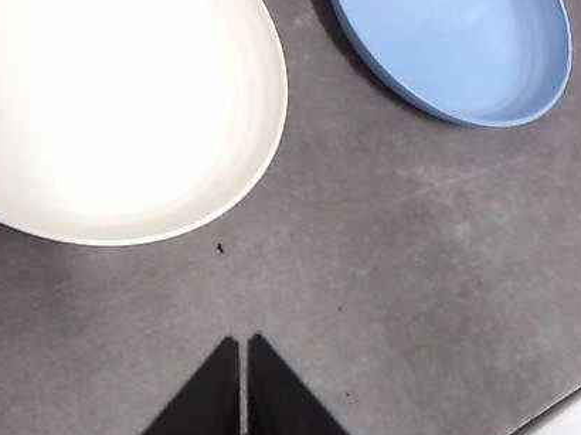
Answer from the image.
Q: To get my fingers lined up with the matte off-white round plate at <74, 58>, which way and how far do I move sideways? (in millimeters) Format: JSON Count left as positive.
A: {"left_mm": 89}
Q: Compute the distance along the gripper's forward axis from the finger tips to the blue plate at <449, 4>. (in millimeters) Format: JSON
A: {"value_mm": 377}
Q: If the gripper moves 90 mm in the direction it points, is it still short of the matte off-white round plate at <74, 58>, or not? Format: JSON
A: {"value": true}
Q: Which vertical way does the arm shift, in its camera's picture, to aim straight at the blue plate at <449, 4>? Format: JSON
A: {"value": "up"}
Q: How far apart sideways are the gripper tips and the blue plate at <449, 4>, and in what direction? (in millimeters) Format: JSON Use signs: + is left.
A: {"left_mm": -146}
